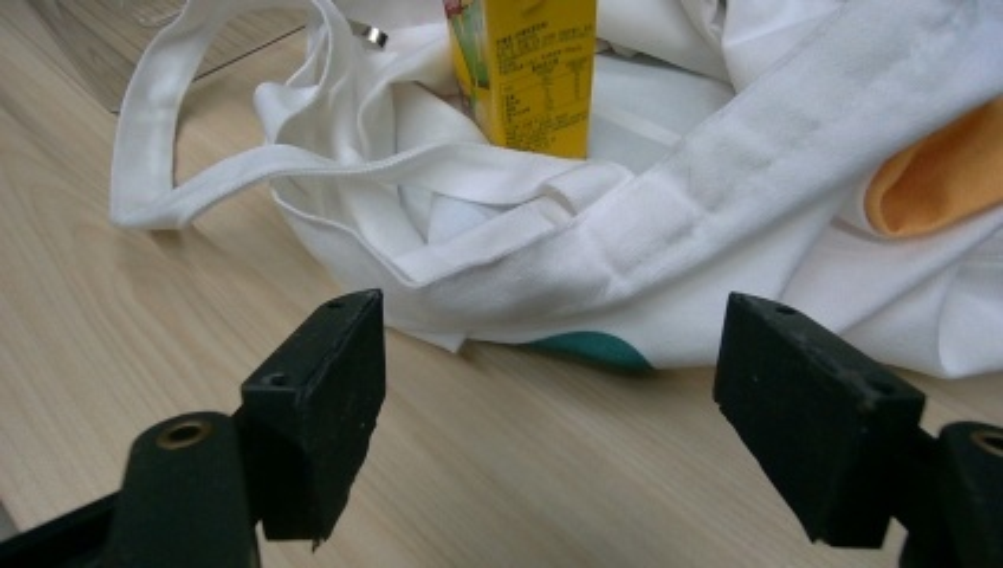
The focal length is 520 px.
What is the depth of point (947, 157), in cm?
16.7
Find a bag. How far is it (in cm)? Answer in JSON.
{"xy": [568, 254], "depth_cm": 15.7}
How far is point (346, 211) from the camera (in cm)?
19.5
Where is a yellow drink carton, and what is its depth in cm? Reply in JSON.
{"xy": [523, 41], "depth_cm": 17.8}
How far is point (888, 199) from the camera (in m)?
0.174
